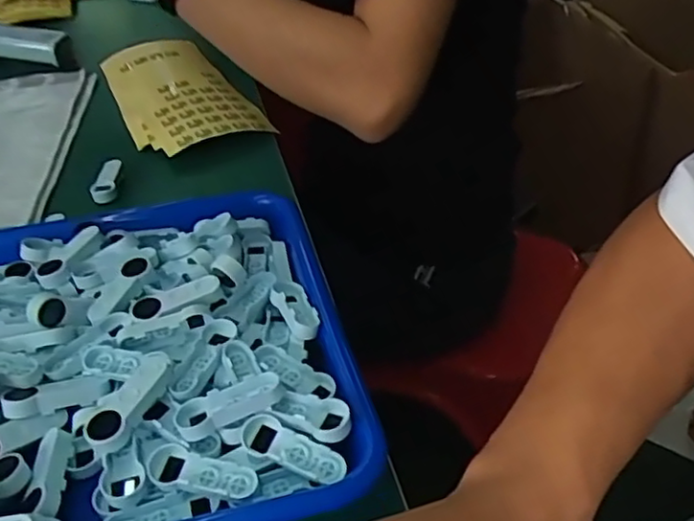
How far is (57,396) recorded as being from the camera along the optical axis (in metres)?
0.325

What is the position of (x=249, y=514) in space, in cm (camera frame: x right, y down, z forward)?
(-4.0, 10.4, 26.9)

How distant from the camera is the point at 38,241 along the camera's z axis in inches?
16.26

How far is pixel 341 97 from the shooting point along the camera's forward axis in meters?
0.448

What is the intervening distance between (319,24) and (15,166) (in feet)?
0.927

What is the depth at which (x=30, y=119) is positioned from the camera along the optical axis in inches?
23.03

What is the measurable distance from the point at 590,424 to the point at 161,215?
287mm

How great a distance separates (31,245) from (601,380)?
0.334 m

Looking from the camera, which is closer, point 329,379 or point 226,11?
point 329,379

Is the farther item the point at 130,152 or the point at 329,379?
the point at 130,152

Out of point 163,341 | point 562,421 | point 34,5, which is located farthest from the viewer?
point 34,5

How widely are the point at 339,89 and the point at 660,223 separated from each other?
0.221 metres

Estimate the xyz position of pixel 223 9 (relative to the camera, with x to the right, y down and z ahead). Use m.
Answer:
(-0.080, -0.164, 0.431)

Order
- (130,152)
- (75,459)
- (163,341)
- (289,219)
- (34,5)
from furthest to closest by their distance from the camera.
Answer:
(34,5) > (130,152) > (289,219) > (163,341) > (75,459)

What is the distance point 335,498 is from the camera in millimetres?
274

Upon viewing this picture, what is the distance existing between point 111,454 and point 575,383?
0.682ft

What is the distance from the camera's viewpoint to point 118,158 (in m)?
0.525

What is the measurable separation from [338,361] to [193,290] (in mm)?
92

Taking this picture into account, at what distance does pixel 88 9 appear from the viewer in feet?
2.626

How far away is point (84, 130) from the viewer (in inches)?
22.44

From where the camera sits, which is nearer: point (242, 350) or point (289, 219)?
point (242, 350)

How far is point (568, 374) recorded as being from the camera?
289 mm

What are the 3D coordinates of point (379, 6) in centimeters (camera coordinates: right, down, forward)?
(2.1, -16.8, 43.7)
